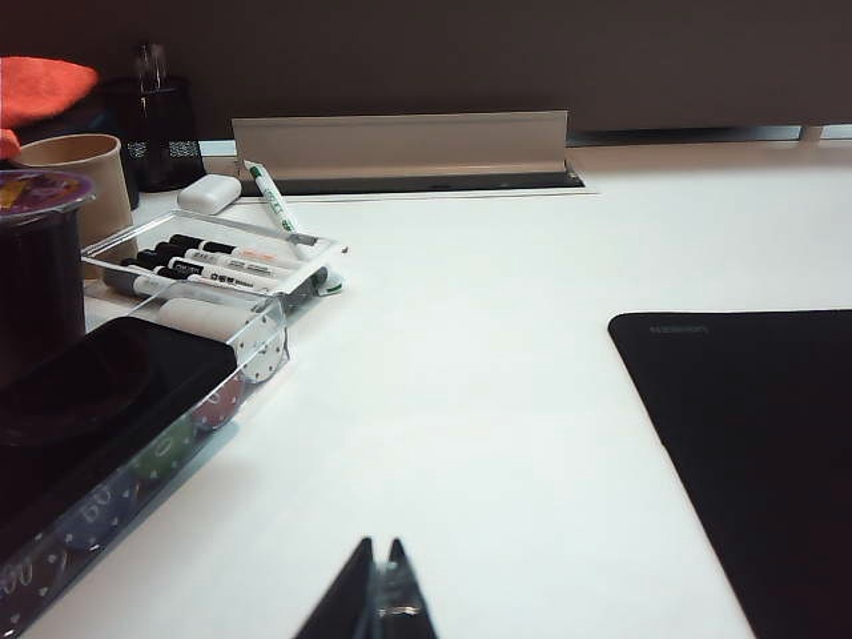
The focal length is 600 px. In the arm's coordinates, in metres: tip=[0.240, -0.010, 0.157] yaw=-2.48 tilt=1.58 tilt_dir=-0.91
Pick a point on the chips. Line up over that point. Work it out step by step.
Chips: pixel (93, 506)
Where the gripper would land: below the image
Error right in the image ≈ -0.134 m
Error up in the image ≈ 0.112 m
Image right, in the arm's axes = (cos(yaw), sin(yaw)) = (cos(-2.48), sin(-2.48)) = (-0.789, -0.614)
Image up, in the arm's axes = (-sin(yaw), cos(yaw)) = (0.614, -0.789)
Move = error right × image right + error up × image up = -0.134 × (-0.789, -0.614) + 0.112 × (0.614, -0.789) = (0.174, -0.006) m
Goal = tip + move = (0.240, -0.010) + (0.174, -0.006) = (0.414, -0.016) m
Length of the move = √(0.174² + (-0.006)²) = 0.174 m
Lined up before the move (within 0.02 m)? 0.174 ≥ 0.02, so no
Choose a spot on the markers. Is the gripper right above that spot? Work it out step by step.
Markers: pixel (213, 260)
Where the gripper would land: below the image
Error right in the image ≈ -0.167 m
Error up in the image ≈ 0.354 m
Image right, in the arm's axes = (cos(yaw), sin(yaw)) = (cos(-2.48), sin(-2.48)) = (-0.789, -0.614)
Image up, in the arm's axes = (-sin(yaw), cos(yaw)) = (0.614, -0.789)
Move = error right × image right + error up × image up = -0.167 × (-0.789, -0.614) + 0.354 × (0.614, -0.789) = (0.349, -0.177) m
Goal = tip + move = (0.240, -0.010) + (0.349, -0.177) = (0.589, -0.187) m
Length of the move = √(0.349² + (-0.177)²) = 0.391 m
Lined up (within 0.02 m)? 0.391 ≥ 0.02, so no
